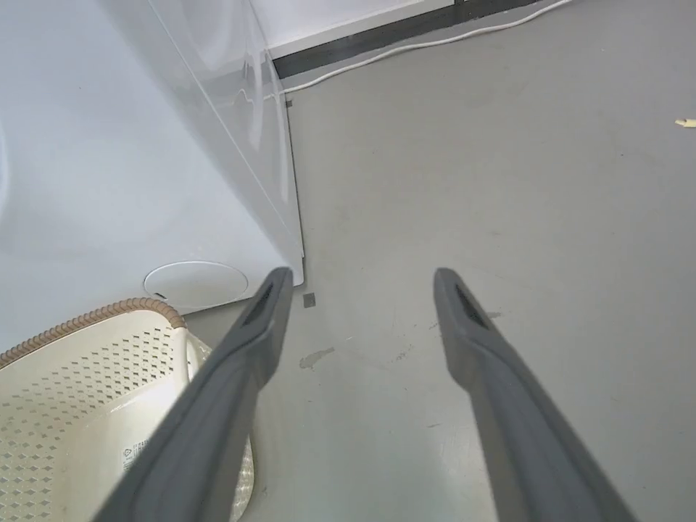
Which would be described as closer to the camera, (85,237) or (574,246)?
(85,237)

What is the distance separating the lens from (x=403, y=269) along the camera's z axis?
481 mm

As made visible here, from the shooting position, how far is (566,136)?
1.741ft

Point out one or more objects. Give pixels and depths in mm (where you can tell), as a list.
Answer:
- white cord [409,47]
- basket [21,406]: 389 mm
- grey floor [543,218]: 474 mm
- small scrap [692,123]: 493 mm
- washing machine [72,167]: 254 mm

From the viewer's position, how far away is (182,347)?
1.001 feet

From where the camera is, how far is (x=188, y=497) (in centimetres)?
5.3

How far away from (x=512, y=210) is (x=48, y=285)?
0.566 meters

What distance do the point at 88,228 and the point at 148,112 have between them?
143 mm

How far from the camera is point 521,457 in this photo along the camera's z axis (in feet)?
0.196

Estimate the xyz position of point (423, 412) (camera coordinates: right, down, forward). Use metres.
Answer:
(0.081, 0.166, 0.386)

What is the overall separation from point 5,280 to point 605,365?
627mm

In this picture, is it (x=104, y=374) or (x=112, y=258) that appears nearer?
(x=112, y=258)

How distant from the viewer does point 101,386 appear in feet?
1.400

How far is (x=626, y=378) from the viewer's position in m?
0.359

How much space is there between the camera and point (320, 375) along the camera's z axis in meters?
0.432

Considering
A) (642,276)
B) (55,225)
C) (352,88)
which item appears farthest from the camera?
(352,88)

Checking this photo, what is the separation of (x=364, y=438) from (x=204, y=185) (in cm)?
30.5

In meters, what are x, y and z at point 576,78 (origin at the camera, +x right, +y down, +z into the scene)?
(0.388, -0.312, 0.585)
